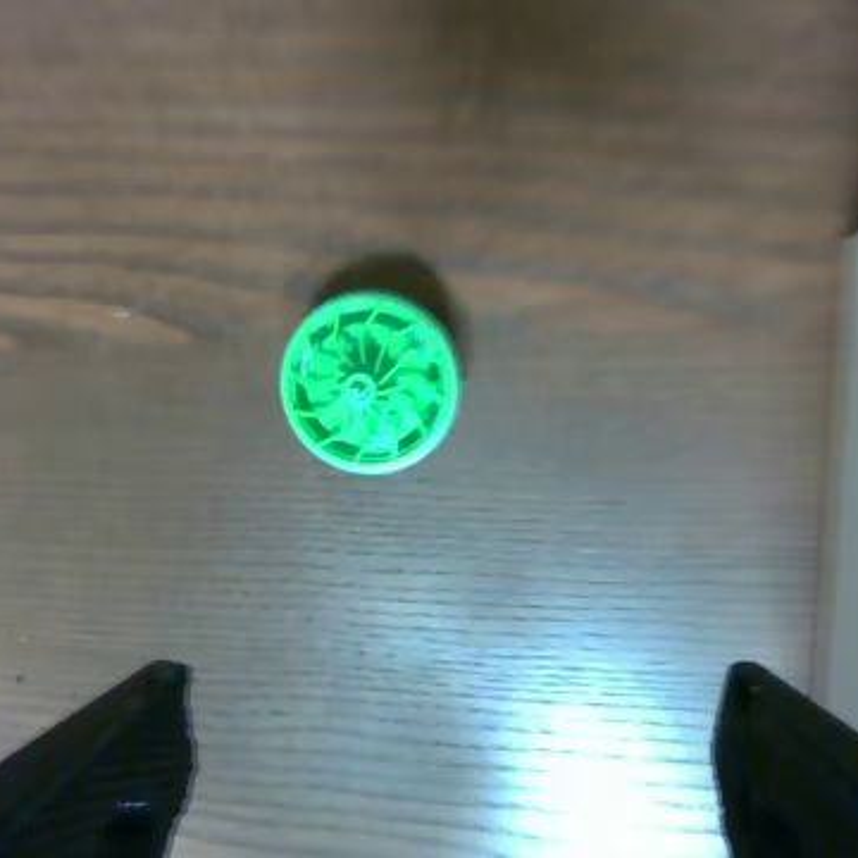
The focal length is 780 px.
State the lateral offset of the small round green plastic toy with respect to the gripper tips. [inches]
left: 0.8 inches
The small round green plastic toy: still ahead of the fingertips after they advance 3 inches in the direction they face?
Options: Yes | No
Yes
